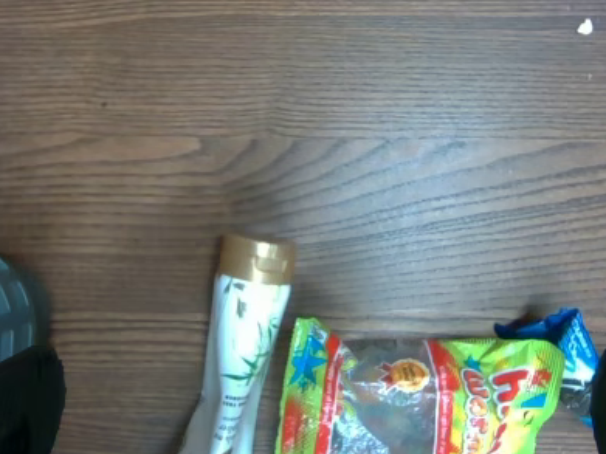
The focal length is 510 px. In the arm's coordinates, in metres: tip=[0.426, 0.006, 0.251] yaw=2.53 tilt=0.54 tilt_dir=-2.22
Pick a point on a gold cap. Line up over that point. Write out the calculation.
Gold cap: pixel (254, 257)
Where the gripper would land: (311, 275)
Gap right in the picture: about -0.034 m
Gap up in the picture: about 0.014 m
Picture right, in the arm's axes = (cos(yaw), sin(yaw)) = (cos(2.53), sin(2.53)) = (-0.819, 0.574)
Picture up, in the arm's axes = (-sin(yaw), cos(yaw)) = (-0.574, -0.819)
Move = gap right * picture right + gap up * picture up = -0.034 * (-0.819, 0.574) + 0.014 * (-0.574, -0.819) = (0.020, -0.031) m
Target = tip + move = (0.426, 0.006) + (0.020, -0.031) = (0.446, -0.025) m
Length of the move = sqrt(0.020^2 + (-0.031)^2) = 0.037 m
Lined up to begin with (within 0.02 m)? 0.037 >= 0.02, so no
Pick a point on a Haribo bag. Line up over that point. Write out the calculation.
Haribo bag: pixel (400, 406)
Where the gripper would land: (311, 275)
Gap right in the picture: about 0.056 m
Gap up in the picture: about -0.076 m
Picture right, in the arm's axes = (cos(yaw), sin(yaw)) = (cos(2.53), sin(2.53)) = (-0.819, 0.574)
Picture up, in the arm's axes = (-sin(yaw), cos(yaw)) = (-0.574, -0.819)
Move = gap right * picture right + gap up * picture up = 0.056 * (-0.819, 0.574) + (-0.076) * (-0.574, -0.819) = (-0.002, 0.094) m
Target = tip + move = (0.426, 0.006) + (-0.002, 0.094) = (0.424, 0.100) m
Length of the move = sqrt((-0.002)^2 + 0.094^2) = 0.094 m
Lined up to begin with (within 0.02 m)? 0.094 >= 0.02, so no
